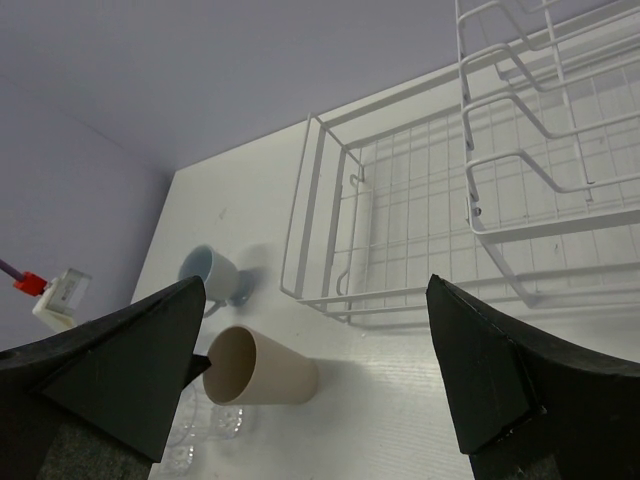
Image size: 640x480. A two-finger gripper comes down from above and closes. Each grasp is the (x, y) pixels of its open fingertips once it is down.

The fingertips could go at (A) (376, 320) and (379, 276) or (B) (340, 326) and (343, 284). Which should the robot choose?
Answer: B

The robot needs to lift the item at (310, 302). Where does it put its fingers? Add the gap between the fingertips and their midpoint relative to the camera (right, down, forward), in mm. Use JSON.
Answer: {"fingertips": [[341, 293], [343, 317]], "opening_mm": 29, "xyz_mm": [16, 77, 450]}

